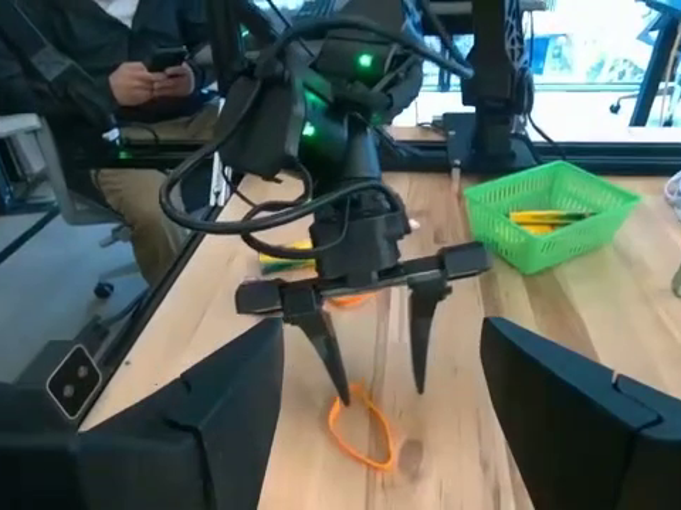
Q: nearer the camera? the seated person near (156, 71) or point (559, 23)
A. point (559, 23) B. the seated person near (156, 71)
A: B
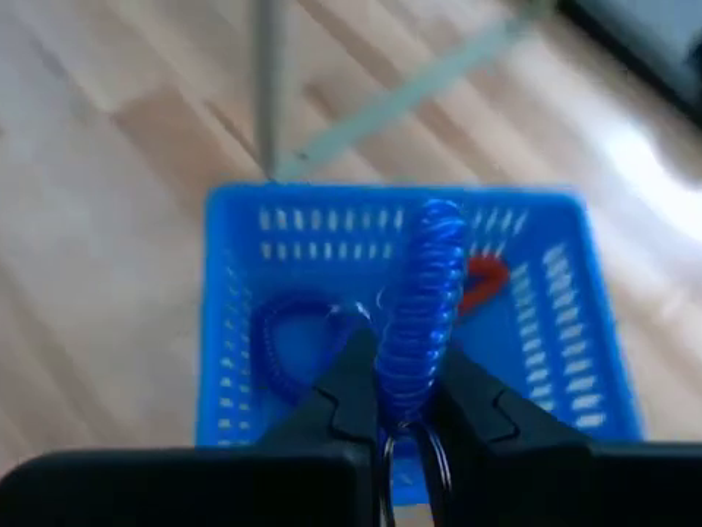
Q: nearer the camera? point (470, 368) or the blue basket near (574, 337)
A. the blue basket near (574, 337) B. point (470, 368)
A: B
